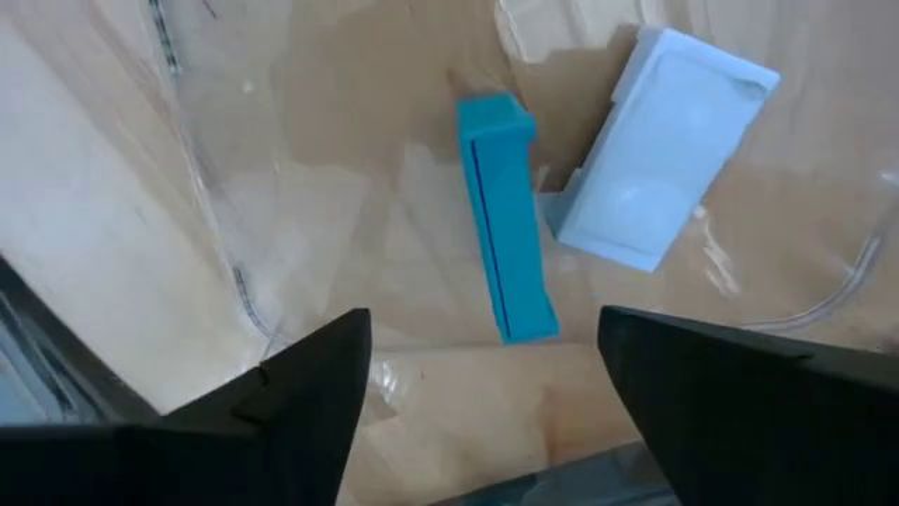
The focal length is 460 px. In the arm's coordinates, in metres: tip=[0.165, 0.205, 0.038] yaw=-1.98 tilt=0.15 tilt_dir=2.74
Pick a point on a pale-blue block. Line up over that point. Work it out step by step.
Pale-blue block: at (660, 148)
Going straight down, the gripper lands at: (487, 295)
Offset right in the picture ≈ 0.046 m
Offset up in the picture ≈ 0.034 m
Picture right, in the arm's axes = (cos(yaw), sin(yaw)) = (cos(-1.98), sin(-1.98)) = (-0.398, -0.917)
Picture up, in the arm's axes = (-sin(yaw), cos(yaw)) = (0.917, -0.398)
Move = offset right × picture right + offset up × picture up = 0.046 × (-0.398, -0.917) + 0.034 × (0.917, -0.398) = (0.013, -0.056) m
Target = tip + move = (0.165, 0.205) + (0.013, -0.056) = (0.178, 0.149) m
Length of the move = √(0.013² + (-0.056)²) = 0.057 m
Lined up already (within 0.02 m)? 0.057 ≥ 0.02, so no
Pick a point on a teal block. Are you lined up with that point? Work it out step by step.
Teal block: at (502, 224)
Going straight down, the gripper lands at: (487, 295)
Offset right in the picture ≈ 0.003 m
Offset up in the picture ≈ 0.022 m
Picture right, in the arm's axes = (cos(yaw), sin(yaw)) = (cos(-1.98), sin(-1.98)) = (-0.398, -0.917)
Picture up, in the arm's axes = (-sin(yaw), cos(yaw)) = (0.917, -0.398)
Move = offset right × picture right + offset up × picture up = 0.003 × (-0.398, -0.917) + 0.022 × (0.917, -0.398) = (0.019, -0.012) m
Target = tip + move = (0.165, 0.205) + (0.019, -0.012) = (0.184, 0.193) m
Length of the move = √(0.019² + (-0.012)²) = 0.022 m
Lined up (within 0.02 m)? 0.022 ≥ 0.02, so no
